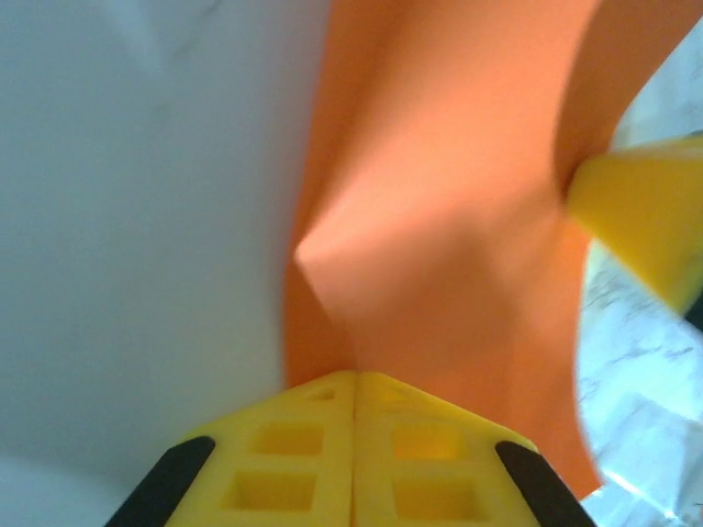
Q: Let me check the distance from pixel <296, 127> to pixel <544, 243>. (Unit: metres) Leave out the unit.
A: 0.082
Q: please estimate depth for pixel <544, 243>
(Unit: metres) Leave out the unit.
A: 0.119
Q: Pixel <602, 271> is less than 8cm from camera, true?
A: No
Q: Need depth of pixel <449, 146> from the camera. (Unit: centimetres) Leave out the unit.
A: 8.9
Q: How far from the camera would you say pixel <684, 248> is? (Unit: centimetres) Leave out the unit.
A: 9.0
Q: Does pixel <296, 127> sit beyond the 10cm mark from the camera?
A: No
